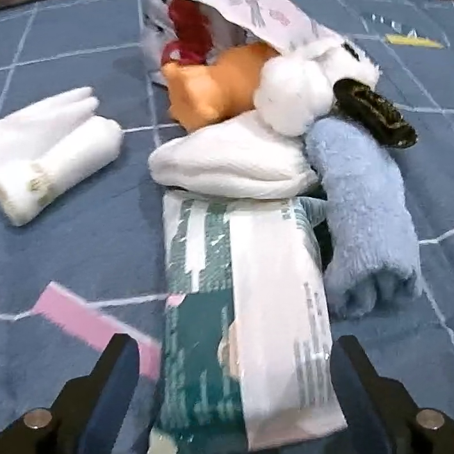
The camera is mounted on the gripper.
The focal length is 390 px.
Measure the white towel located at 234,158 for me, longest side. Around 80 mm.
What is the direct line distance between the orange toy located at 206,94 and the light blue towel located at 376,265? Around 141 mm.
Measure the white towel located at 234,158 to the pink strip located at 64,308, straight line. Around 110 mm.
